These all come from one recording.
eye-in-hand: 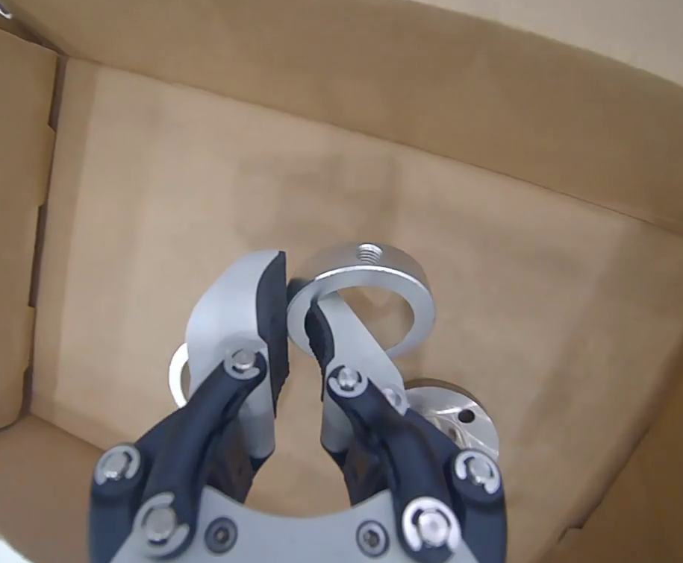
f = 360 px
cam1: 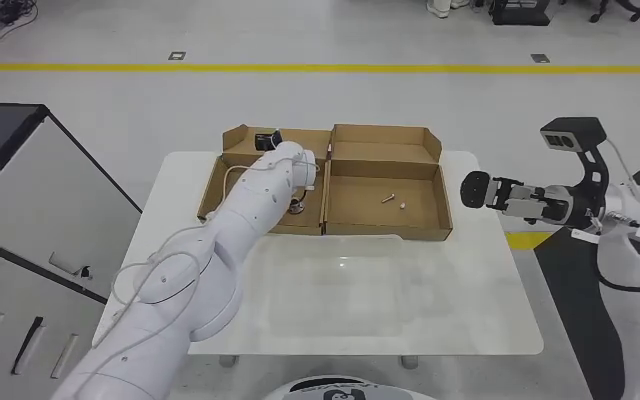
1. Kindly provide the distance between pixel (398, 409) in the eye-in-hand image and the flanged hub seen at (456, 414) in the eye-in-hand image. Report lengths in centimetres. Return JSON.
{"estimate_cm": 8.2}
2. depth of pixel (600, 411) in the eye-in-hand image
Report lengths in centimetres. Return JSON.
{"estimate_cm": 15.3}
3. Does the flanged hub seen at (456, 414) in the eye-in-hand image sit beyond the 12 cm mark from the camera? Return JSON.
{"estimate": true}
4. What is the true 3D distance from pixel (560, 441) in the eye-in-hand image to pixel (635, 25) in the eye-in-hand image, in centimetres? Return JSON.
{"estimate_cm": 14.9}
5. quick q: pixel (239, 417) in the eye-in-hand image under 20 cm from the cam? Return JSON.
{"estimate": true}
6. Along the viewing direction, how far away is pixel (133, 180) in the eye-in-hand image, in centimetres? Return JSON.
{"estimate_cm": 15.8}
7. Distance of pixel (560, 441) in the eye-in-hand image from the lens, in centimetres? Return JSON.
{"estimate_cm": 15.7}
